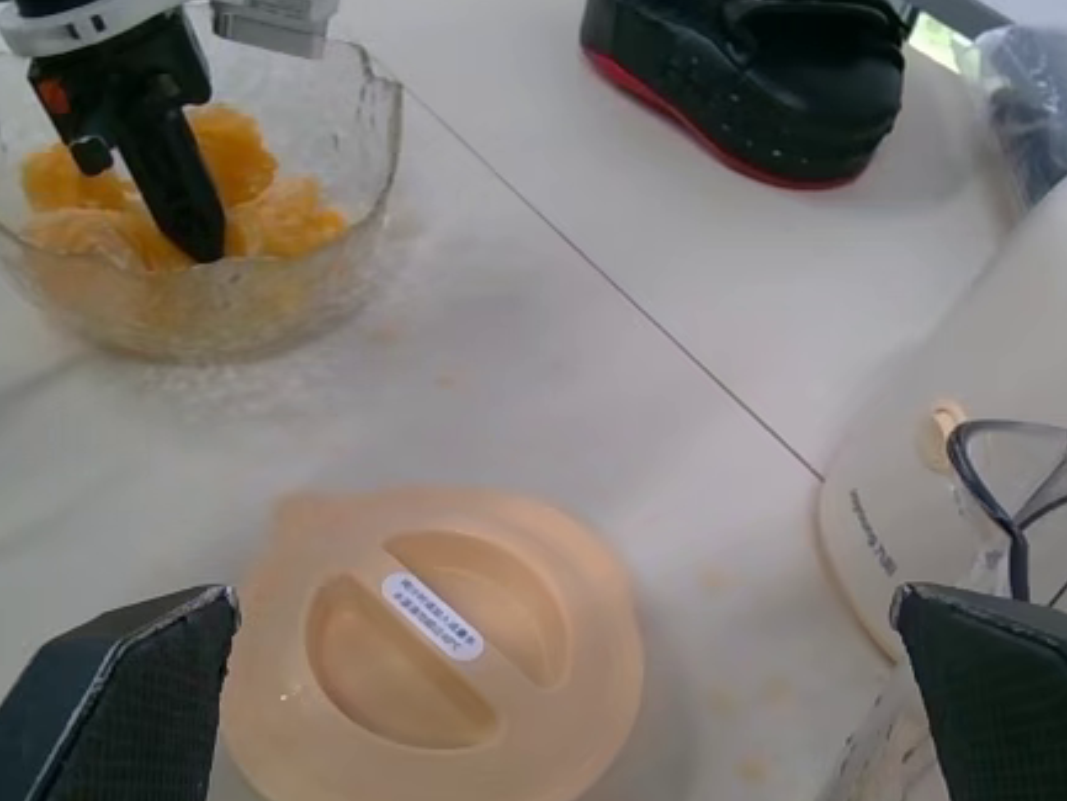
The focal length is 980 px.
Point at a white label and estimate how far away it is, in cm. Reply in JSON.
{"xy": [405, 590], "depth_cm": 30.4}
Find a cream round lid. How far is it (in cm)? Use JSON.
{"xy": [432, 693], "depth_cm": 29.3}
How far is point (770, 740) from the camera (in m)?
0.314
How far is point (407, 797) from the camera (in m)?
0.271
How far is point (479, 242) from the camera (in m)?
0.473
